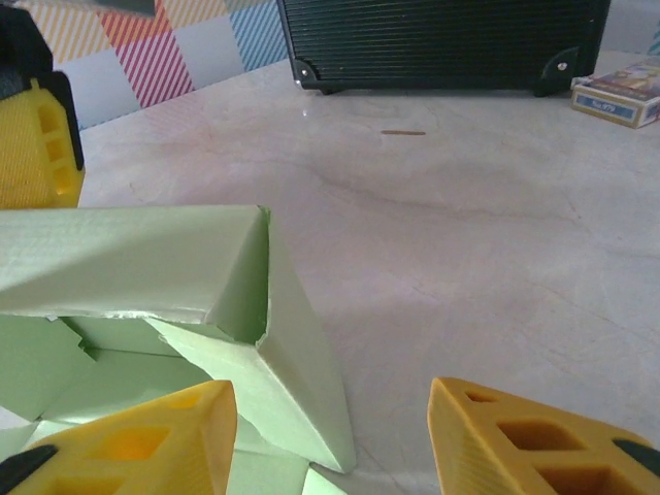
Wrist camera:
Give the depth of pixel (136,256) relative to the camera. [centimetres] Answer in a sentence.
The camera is 10.4 cm from pixel (136,256).
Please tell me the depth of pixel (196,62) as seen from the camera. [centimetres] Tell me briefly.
Depth: 62.1 cm.
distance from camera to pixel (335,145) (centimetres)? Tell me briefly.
36.6 cm from the camera.
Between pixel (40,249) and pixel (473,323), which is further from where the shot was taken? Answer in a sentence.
Pixel (473,323) sits farther back.
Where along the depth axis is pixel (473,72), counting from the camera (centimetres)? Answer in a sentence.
The depth is 37.0 cm.
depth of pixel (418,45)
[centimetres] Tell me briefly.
37.7 cm.
